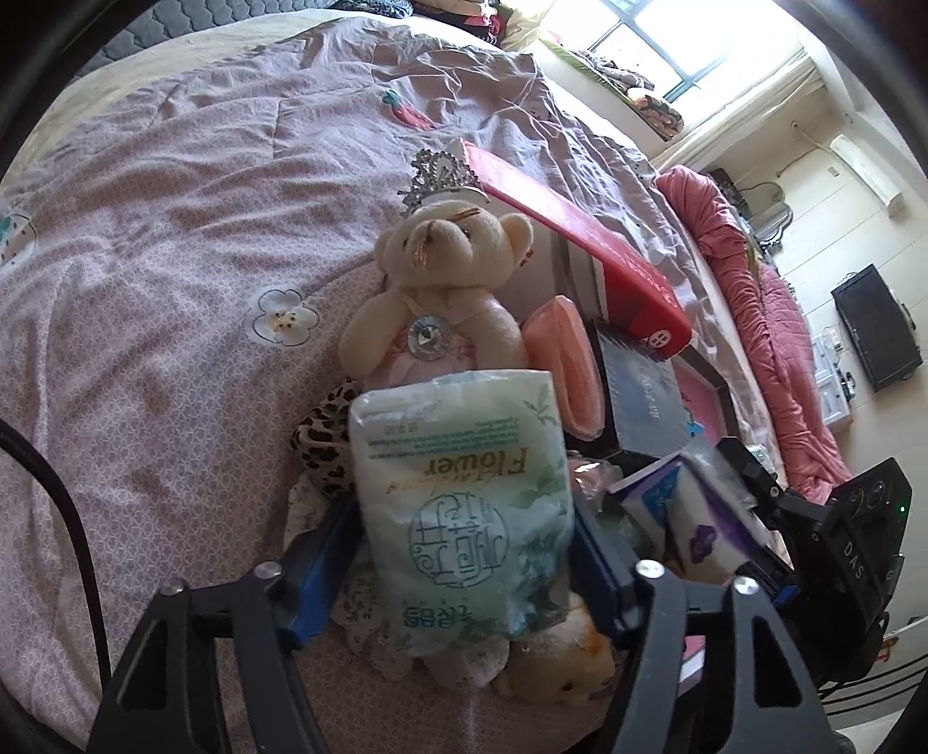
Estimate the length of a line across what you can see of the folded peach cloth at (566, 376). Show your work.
Physical span ≈ 4.7 cm
Edges: (541, 305), (590, 441)
Apparent span = sqrt((590 - 541)^2 + (441 - 305)^2) = 145 px
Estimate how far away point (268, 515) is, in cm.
11.1
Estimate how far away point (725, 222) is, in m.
0.76
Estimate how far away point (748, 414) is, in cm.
45.1
